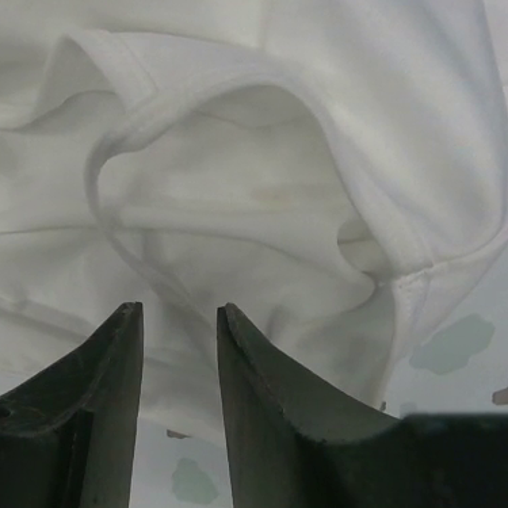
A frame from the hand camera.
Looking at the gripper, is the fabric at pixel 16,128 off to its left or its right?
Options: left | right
left
